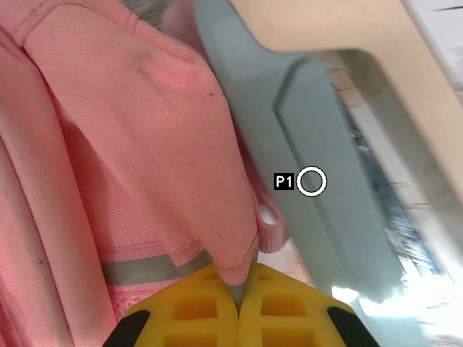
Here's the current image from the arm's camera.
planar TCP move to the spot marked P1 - right by 2.2 centimeters and up by 3.2 centimeters
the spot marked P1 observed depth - 8.8 centimeters
